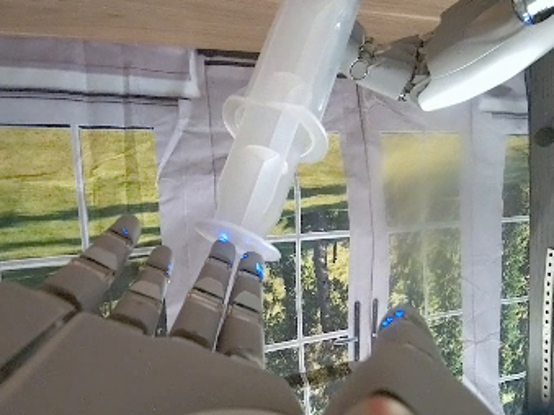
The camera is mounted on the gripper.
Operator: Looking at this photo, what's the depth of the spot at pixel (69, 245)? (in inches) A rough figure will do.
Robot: The depth is 22 inches.
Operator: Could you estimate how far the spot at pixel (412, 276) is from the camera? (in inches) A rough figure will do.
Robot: Estimated at 33 inches.
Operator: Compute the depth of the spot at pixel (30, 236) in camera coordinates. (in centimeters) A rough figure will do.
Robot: About 53 centimeters.
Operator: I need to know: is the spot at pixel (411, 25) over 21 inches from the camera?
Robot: yep
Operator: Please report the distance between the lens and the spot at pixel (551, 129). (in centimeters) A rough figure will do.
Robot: The camera is 189 centimeters from the spot at pixel (551, 129).
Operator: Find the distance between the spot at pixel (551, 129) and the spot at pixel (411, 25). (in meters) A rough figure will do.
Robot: About 1.58 meters apart.
